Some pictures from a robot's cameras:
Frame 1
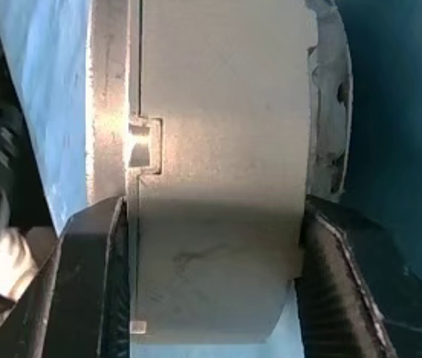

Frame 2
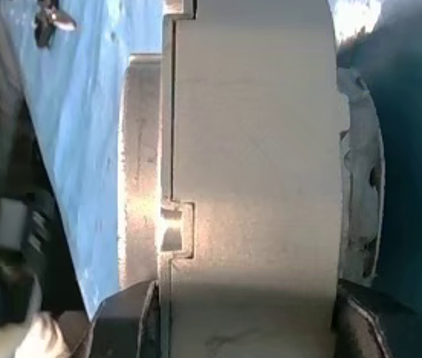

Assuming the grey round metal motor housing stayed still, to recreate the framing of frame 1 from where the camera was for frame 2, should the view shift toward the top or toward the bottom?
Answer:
Toward the bottom.
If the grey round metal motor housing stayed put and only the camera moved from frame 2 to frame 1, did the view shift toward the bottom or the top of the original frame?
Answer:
The bottom.
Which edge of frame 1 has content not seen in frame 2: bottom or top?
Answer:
Bottom.
